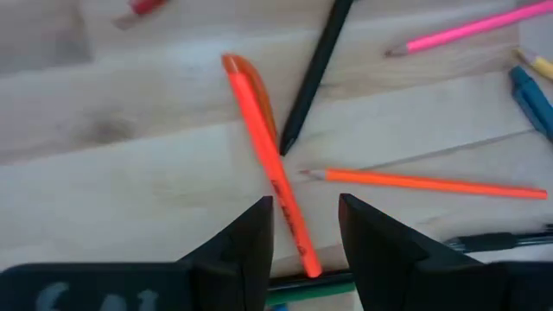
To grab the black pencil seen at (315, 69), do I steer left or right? Right.
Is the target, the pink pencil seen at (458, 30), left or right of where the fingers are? Right.
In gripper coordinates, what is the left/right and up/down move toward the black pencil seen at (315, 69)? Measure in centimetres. 1.0 centimetres right; 4.9 centimetres up.
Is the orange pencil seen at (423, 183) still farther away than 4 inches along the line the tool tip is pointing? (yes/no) No.
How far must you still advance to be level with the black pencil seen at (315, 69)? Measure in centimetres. 7.0 centimetres.
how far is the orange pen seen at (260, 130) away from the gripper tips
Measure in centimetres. 6.0 centimetres.
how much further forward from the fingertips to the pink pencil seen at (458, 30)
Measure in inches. 3.6 inches.
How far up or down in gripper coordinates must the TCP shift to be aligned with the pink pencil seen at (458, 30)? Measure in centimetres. 7.1 centimetres up.
